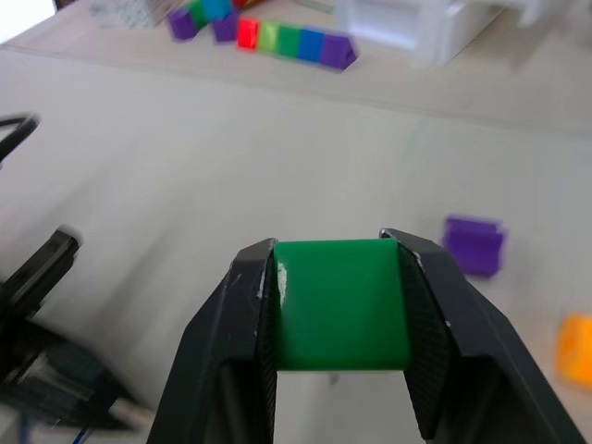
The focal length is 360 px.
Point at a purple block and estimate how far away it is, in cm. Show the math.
Position in the image: (473, 245)
Opposite edges: (442, 241), (501, 251)
Size in pixels = √((501 − 442)² + (251 − 241)²) = 60 px
True size ≈ 3.1 cm
Depth = focal length × true size ÷ size in pixels = 360 × 3.1 ÷ 60 = 18.6 cm
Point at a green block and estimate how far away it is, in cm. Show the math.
Position in the image: (340, 302)
Opposite edges: (341, 240), (344, 370)
Size in pixels = √((344 − 341)² + (370 − 240)²) = 130 px
True size ≈ 2.8 cm
Depth = focal length × true size ÷ size in pixels = 360 × 2.8 ÷ 130 = 7.8 cm
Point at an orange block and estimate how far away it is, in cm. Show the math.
Position in the image: (575, 348)
Opposite edges: (573, 314), (573, 385)
Size in pixels = 385 − 314 = 71 px
True size ≈ 3.1 cm
Depth = focal length × true size ÷ size in pixels = 360 × 3.1 ÷ 71 = 15.7 cm
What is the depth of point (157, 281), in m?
0.24
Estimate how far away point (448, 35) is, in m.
0.35
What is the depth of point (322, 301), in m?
0.08
